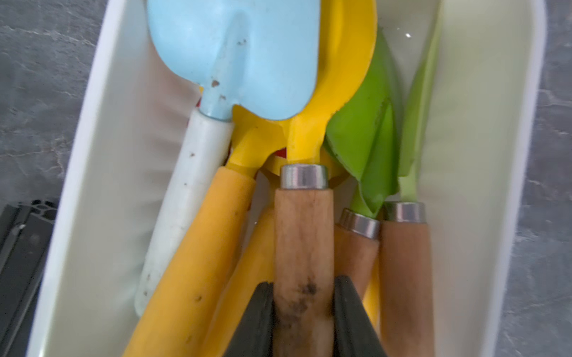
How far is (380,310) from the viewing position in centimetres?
10.8

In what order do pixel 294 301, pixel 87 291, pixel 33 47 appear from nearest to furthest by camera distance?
pixel 294 301
pixel 87 291
pixel 33 47

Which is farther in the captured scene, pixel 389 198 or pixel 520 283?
pixel 520 283

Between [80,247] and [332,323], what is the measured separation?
0.095 meters

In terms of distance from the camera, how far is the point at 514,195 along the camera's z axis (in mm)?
89

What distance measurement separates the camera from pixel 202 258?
91 millimetres

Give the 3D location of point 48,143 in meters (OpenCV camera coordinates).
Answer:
(-0.144, -0.020, 0.155)

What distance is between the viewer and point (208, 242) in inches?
3.64

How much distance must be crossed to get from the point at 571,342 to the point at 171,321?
25.7 cm

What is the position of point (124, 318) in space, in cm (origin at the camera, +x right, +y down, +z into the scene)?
(-7.6, 6.1, 12.2)

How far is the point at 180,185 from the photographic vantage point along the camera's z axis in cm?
9.9

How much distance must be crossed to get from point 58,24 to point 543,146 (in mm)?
326

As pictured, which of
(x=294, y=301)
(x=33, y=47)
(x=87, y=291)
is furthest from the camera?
(x=33, y=47)

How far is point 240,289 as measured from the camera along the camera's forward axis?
10.6 cm

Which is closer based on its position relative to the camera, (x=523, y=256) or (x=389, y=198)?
(x=389, y=198)

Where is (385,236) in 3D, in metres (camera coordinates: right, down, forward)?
(0.045, 0.024, 0.106)

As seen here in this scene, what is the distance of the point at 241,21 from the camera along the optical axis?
0.281 feet

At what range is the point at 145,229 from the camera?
0.409 feet

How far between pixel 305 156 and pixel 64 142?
0.516 feet

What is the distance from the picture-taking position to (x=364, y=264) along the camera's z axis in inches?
4.02

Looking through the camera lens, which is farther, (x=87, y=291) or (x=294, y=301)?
(x=87, y=291)

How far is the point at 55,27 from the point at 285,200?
18.4cm

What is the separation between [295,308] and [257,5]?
9.7cm
